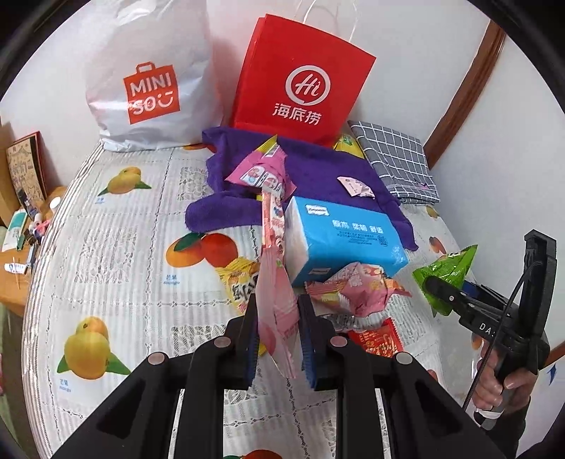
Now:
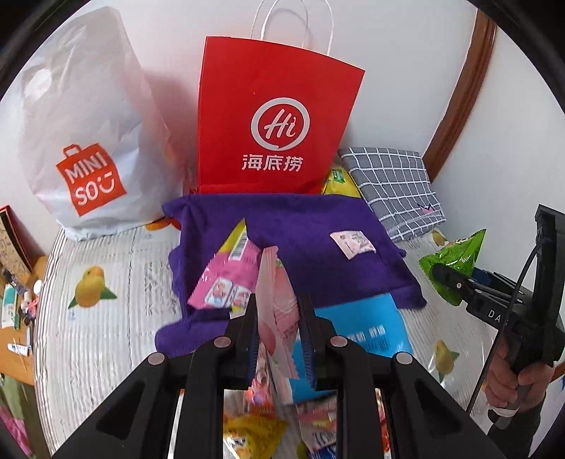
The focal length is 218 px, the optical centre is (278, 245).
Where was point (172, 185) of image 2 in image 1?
[212, 118]
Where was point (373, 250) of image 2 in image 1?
[373, 196]
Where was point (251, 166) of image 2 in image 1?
[280, 113]
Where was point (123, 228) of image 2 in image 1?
[162, 146]
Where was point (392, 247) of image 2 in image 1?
[389, 196]
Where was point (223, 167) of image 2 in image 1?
[258, 109]
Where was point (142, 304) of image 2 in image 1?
[175, 193]
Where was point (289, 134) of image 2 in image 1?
[313, 94]
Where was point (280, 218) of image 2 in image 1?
[297, 159]
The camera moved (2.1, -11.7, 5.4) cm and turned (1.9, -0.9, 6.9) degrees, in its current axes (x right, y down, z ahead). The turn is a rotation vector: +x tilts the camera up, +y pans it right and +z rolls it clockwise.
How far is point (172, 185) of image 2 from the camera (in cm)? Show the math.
Same point in image 1: (212, 118)
Lens distortion: too large to triangulate
Depth by eye ≈ 28.8 cm
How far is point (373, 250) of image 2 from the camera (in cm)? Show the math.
Same point in image 1: (373, 196)
Lens distortion: too large to triangulate
Depth by eye ≈ 35.1 cm
